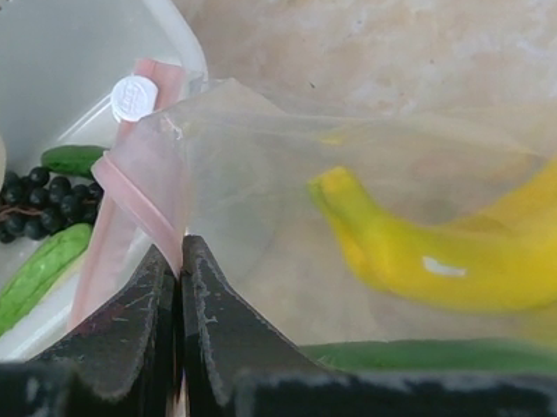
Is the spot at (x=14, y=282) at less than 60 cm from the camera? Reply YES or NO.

YES.

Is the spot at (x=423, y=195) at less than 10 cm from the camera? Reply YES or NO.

NO.

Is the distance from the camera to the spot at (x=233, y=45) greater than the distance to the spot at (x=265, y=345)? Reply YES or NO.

YES.

